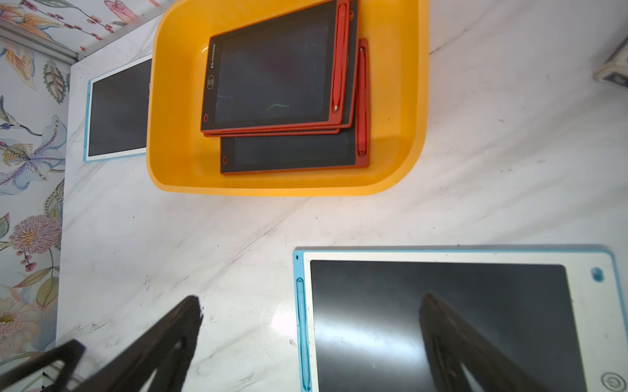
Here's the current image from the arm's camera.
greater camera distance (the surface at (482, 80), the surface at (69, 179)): the surface at (69, 179)
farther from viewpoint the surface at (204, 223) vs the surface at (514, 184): the surface at (204, 223)
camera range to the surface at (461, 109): 22 centimetres
